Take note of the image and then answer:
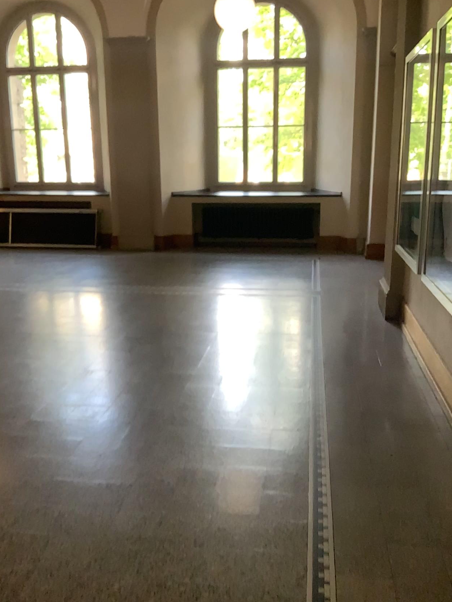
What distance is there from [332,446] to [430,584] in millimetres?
994

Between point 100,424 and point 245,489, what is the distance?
40.3 inches

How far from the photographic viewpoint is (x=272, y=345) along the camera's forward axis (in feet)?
14.8

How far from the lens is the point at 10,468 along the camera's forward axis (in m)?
2.83

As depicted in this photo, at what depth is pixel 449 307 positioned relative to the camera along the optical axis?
285cm

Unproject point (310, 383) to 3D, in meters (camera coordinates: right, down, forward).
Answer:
(0.55, 0.54, 3.81)

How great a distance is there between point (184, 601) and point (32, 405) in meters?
1.92

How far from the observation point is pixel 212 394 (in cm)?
365

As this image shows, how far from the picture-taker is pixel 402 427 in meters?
3.18

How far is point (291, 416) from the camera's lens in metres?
3.35

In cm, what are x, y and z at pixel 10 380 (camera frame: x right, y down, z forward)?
(-144, 54, 395)

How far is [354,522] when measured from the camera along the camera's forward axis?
2385 mm

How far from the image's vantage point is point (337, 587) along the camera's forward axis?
2033 millimetres

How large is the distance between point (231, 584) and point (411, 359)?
2.63 meters

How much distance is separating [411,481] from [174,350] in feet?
7.23

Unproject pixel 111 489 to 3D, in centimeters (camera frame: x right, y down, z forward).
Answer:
(-51, 85, 266)

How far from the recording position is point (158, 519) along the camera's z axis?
243 centimetres
